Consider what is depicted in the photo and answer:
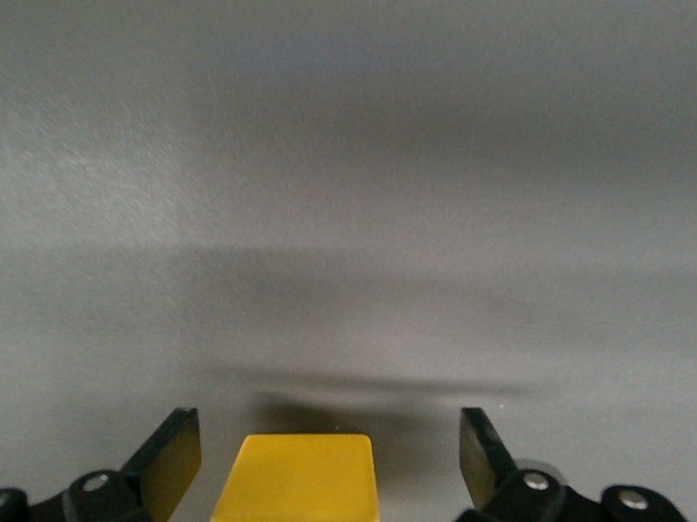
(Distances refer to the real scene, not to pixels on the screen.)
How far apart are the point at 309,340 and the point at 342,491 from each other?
0.183 ft

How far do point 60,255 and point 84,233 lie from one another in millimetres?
13

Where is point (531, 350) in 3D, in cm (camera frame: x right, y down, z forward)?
(7.3, 3.6, 17.6)

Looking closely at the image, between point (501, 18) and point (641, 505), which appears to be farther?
point (501, 18)

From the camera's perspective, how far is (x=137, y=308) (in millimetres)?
170

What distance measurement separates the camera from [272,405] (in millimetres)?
175

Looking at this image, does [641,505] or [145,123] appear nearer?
[641,505]

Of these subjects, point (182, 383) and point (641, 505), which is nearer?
point (641, 505)

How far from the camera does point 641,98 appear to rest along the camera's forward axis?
16.9cm

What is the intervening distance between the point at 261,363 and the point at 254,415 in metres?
0.022

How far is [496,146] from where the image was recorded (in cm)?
16.9

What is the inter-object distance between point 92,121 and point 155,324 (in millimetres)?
79

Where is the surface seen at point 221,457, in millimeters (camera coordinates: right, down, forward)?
(-51, 79, 176)

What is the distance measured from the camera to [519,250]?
0.566 ft

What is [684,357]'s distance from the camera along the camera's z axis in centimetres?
17.8

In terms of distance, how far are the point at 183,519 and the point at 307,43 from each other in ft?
0.634

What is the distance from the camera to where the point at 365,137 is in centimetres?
16.7

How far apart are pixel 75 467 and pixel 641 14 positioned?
0.922ft

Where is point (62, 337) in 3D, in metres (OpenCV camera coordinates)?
(-0.111, 0.030, 0.170)

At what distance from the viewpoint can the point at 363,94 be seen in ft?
0.545

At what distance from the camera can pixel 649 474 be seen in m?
0.182
